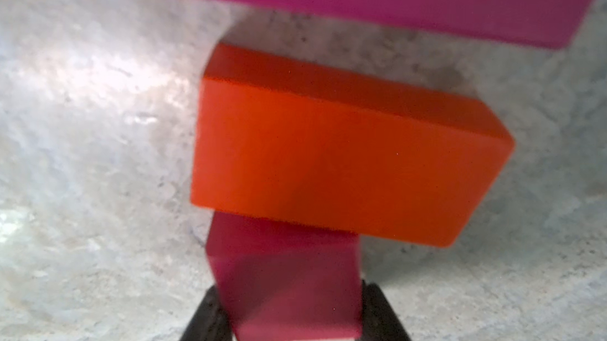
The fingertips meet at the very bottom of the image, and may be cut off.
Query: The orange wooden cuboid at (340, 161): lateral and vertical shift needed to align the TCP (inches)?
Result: 0.3 in to the right and 2.1 in up to line up with the orange wooden cuboid at (340, 161).
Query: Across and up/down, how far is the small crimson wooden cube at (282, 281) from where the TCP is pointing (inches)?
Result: Slide 0.1 in to the left and 1.0 in up.
